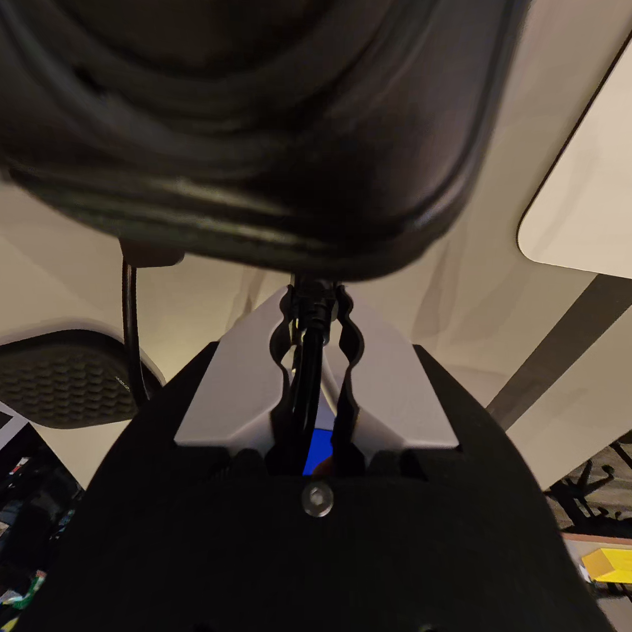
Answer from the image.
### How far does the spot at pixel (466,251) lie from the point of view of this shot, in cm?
Looks like 20.5 centimeters.

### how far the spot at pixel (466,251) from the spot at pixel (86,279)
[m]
0.317 meters

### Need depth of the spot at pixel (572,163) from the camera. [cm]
Somewhere near 16.7 centimeters.

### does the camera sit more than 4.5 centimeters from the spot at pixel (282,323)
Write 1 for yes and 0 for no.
1

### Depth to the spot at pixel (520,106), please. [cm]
The spot at pixel (520,106) sits about 15.5 centimeters away.

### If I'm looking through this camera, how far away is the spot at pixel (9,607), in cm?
Estimated at 222.4 centimeters.

